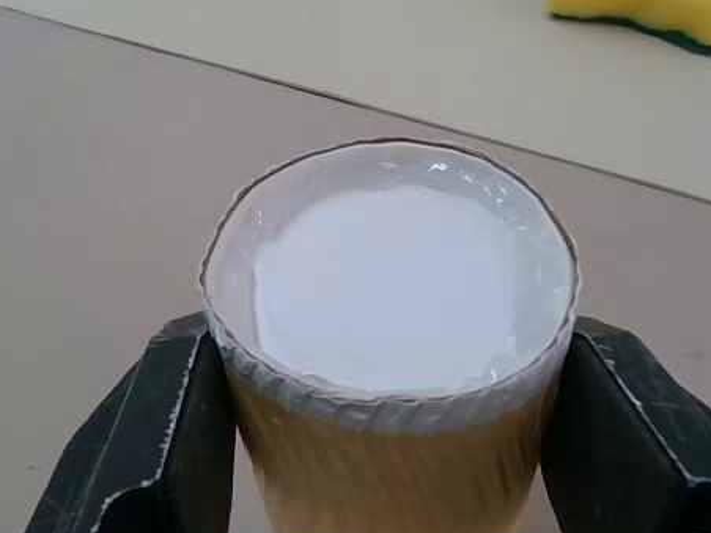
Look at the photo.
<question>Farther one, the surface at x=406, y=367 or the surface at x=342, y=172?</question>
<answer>The surface at x=342, y=172</answer>
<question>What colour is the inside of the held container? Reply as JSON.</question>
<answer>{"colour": "white"}</answer>
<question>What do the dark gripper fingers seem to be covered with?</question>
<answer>They seem to be covered with black tape or a similar dark material.</answer>
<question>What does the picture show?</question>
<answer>A gripper with two dark fingers holds a round, tan container with a white inside over a pale surface, with something yellow and green in the top right corner.</answer>
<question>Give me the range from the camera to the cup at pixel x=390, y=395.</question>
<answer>2.7 inches</answer>
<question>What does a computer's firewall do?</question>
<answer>Filters network traffic</answer>
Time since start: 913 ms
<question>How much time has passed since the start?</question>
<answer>913 ms have passed since the start.</answer>
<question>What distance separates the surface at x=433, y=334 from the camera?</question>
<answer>3.0 inches</answer>
